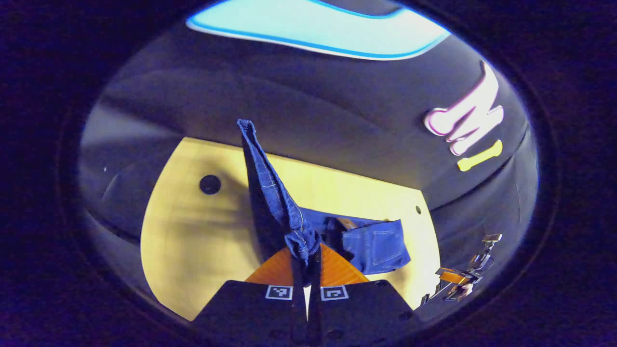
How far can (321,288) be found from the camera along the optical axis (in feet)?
0.204

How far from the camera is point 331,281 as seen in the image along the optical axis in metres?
0.069

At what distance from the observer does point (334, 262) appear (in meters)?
0.093

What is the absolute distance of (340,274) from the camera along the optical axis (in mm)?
76

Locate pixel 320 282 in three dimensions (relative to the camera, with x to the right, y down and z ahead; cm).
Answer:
(0.8, 7.0, 6.9)

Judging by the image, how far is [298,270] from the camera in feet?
0.270

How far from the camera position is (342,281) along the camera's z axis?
0.226 feet

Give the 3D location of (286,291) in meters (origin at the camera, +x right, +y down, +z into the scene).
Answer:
(-0.011, 0.069, 0.058)

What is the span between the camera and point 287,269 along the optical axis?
8.4 centimetres

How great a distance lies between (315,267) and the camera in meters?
0.088

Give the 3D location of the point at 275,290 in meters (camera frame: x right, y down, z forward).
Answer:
(-0.017, 0.069, 0.058)

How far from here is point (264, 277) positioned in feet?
0.243
